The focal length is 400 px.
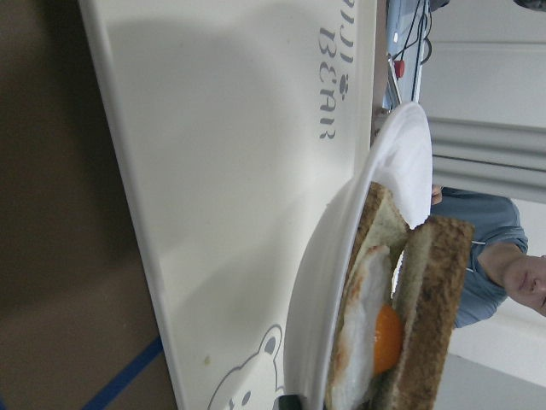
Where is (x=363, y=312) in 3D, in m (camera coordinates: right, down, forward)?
(0.030, 0.035, 0.132)

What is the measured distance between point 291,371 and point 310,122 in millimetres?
155

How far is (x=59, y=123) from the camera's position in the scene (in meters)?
0.114

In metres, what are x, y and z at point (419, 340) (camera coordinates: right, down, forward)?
(0.047, 0.043, 0.128)

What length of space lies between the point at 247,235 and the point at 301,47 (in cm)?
10.9

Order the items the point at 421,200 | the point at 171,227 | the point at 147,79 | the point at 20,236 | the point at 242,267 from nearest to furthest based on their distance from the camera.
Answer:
the point at 20,236 → the point at 147,79 → the point at 171,227 → the point at 242,267 → the point at 421,200

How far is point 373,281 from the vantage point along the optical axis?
136 millimetres

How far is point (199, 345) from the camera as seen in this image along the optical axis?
7.40 inches

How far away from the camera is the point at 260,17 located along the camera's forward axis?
0.185 m

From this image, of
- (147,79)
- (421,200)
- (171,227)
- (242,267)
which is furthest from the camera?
(421,200)

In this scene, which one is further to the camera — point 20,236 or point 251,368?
point 251,368

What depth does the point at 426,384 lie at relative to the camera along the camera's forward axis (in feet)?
0.405

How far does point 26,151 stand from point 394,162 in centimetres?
15.6

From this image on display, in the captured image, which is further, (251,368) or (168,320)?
(251,368)

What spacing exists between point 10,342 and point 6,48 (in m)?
0.080

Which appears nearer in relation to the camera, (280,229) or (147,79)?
(147,79)

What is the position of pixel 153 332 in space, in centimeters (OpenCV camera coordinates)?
(-4.9, 5.1, 16.1)

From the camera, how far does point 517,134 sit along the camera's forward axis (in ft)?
1.156

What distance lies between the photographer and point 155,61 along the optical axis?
0.139 metres

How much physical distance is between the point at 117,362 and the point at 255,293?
0.298 ft

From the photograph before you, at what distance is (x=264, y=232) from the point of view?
22.2 cm

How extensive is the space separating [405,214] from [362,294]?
10.4cm

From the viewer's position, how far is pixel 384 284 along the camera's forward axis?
139 millimetres
